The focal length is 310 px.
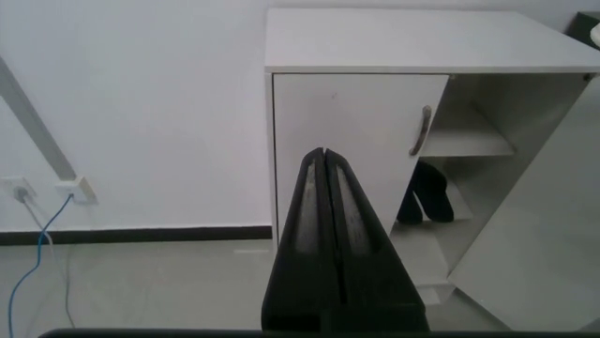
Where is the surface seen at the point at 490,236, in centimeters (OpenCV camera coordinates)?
(44.2, 14.5, 70.4)

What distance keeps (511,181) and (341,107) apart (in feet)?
1.491

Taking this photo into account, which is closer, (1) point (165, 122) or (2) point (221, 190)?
(1) point (165, 122)

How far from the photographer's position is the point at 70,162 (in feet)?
2.787

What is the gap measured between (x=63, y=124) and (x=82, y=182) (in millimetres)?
197

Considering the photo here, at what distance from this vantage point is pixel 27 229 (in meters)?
1.043

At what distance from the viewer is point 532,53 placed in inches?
17.55

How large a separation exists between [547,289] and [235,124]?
2.644ft

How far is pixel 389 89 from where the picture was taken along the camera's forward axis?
1.401 feet

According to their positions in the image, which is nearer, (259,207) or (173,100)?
(173,100)

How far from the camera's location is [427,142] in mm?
628

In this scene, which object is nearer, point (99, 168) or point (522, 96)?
point (522, 96)

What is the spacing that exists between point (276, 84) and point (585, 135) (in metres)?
0.506

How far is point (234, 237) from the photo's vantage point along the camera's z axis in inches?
43.85

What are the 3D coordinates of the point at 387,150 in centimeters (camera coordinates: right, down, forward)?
(14.6, -3.7, 50.6)

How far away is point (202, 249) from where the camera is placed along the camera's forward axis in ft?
3.594

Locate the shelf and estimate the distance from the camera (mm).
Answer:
(469,141), 642 mm

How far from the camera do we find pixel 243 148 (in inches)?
33.42
